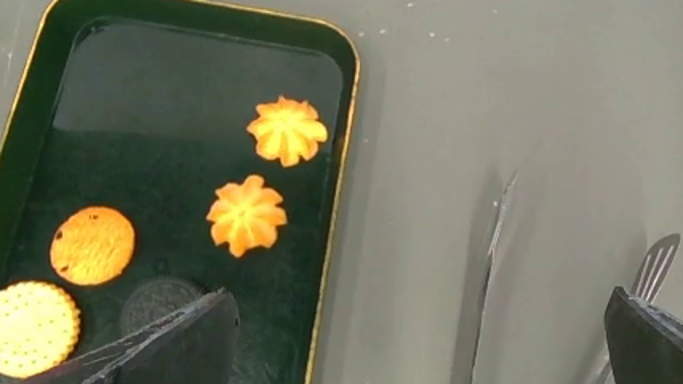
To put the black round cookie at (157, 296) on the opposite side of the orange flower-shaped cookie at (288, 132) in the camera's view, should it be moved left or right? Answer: Right.
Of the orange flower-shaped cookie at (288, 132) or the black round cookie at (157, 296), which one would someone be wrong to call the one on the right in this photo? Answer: The black round cookie.
